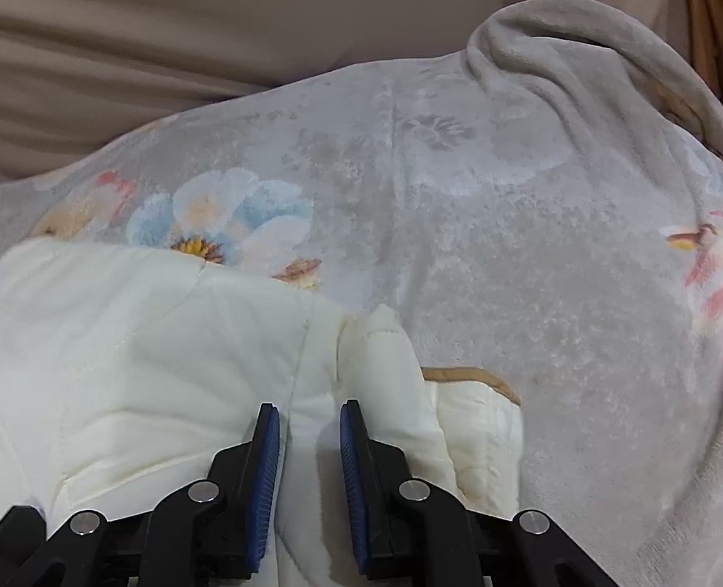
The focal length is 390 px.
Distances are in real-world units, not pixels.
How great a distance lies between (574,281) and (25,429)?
0.880 ft

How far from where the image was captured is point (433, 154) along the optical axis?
0.300 m

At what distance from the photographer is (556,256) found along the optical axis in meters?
0.223

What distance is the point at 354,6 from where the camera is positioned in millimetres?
381

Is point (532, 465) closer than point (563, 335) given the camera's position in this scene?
Yes

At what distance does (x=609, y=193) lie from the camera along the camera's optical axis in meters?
0.257

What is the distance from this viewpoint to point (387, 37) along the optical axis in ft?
1.378

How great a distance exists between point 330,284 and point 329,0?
367 millimetres

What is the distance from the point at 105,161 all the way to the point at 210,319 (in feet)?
1.450

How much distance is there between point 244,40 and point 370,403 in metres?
0.464

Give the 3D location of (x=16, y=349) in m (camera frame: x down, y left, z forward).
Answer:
(0.019, 0.129, 0.106)

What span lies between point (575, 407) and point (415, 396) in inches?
3.59

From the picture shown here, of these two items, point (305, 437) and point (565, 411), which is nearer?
point (305, 437)

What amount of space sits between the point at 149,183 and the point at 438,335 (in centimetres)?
30.8

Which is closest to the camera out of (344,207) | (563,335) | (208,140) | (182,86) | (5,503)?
(5,503)

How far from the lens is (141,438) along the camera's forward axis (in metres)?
0.097

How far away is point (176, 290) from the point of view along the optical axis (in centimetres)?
12.8

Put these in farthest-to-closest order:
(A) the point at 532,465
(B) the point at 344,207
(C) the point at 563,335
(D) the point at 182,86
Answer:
(D) the point at 182,86 → (B) the point at 344,207 → (C) the point at 563,335 → (A) the point at 532,465

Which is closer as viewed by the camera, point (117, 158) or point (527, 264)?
point (527, 264)

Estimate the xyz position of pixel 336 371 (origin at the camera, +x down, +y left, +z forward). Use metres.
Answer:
(0.025, 0.008, 0.125)

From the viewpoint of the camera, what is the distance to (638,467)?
0.404 feet

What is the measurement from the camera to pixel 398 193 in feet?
0.896

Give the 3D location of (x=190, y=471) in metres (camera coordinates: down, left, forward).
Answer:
(0.049, 0.047, 0.095)
